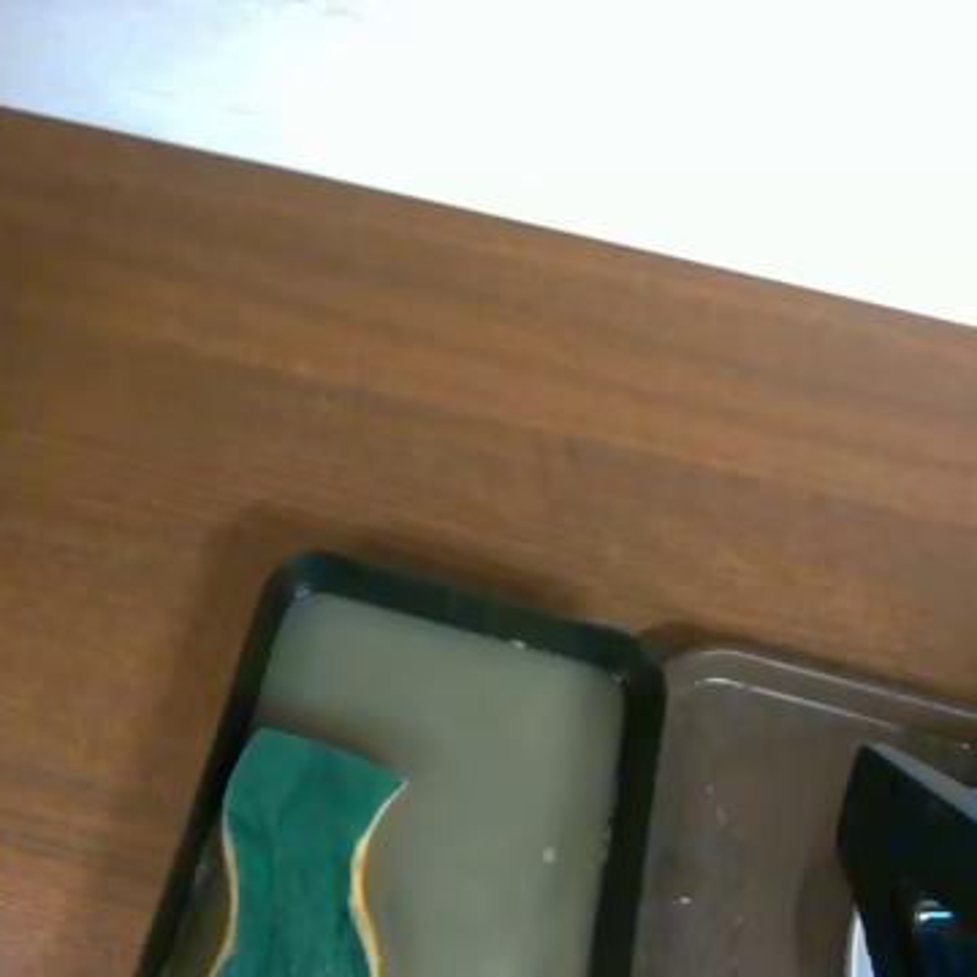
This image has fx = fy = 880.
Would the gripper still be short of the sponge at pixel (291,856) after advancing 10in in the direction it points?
No
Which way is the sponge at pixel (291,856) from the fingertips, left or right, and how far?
0.050m left
